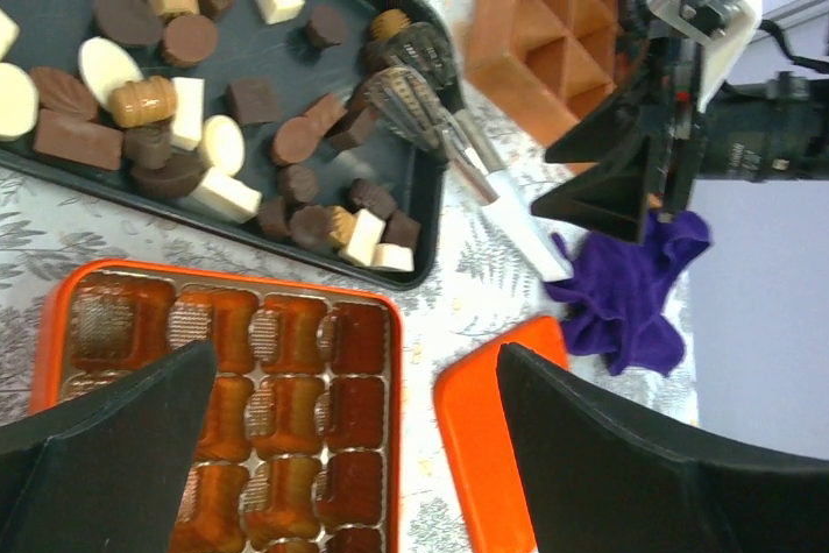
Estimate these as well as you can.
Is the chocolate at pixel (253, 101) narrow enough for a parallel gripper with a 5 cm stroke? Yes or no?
yes
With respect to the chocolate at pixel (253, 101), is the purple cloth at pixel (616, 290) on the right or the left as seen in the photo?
right
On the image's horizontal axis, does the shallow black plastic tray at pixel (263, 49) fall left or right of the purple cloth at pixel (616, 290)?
left
